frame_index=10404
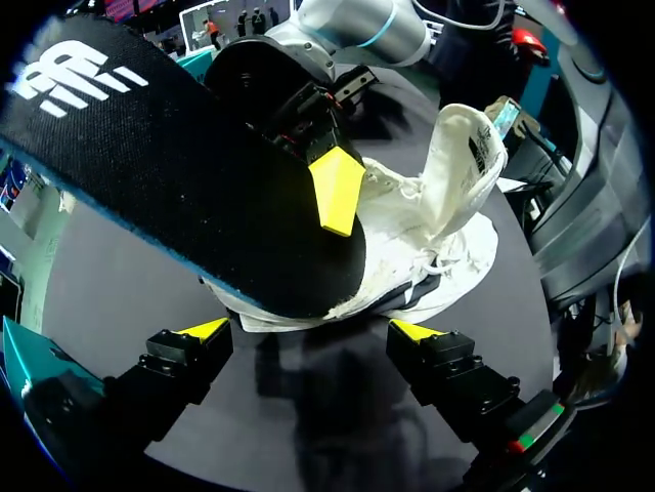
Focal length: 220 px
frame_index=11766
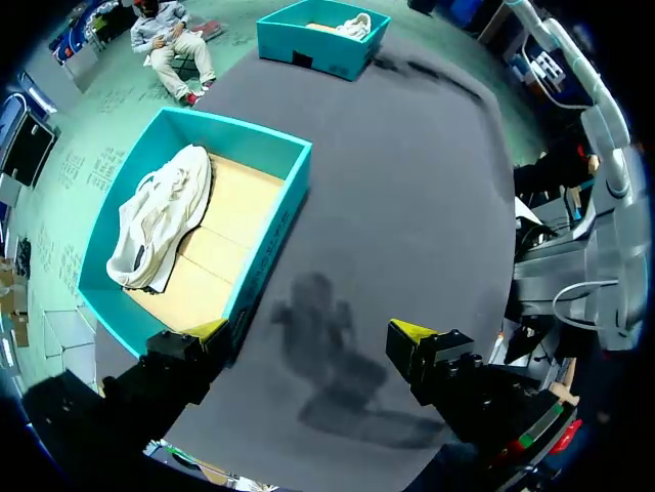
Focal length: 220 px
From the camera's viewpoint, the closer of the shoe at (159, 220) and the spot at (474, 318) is the shoe at (159, 220).
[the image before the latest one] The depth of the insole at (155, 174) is 1.8 inches.
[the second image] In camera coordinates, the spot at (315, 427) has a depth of 12.7 inches.
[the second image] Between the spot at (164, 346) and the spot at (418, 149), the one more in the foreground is the spot at (164, 346).
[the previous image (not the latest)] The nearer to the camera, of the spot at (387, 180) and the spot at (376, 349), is the spot at (387, 180).
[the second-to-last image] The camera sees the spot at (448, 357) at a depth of 2.6 inches.
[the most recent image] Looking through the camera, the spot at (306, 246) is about 15.0 inches away.
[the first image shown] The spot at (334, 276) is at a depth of 4.0 inches.
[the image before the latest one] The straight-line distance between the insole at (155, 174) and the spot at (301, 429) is 8.3 inches.
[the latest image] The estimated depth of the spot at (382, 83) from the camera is 19.0 inches.
